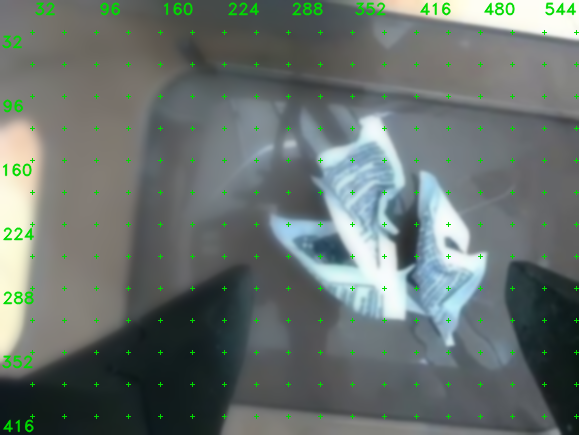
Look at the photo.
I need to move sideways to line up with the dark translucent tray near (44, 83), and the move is 7.9 cm to the left.
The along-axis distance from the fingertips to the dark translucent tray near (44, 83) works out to 1.7 cm.
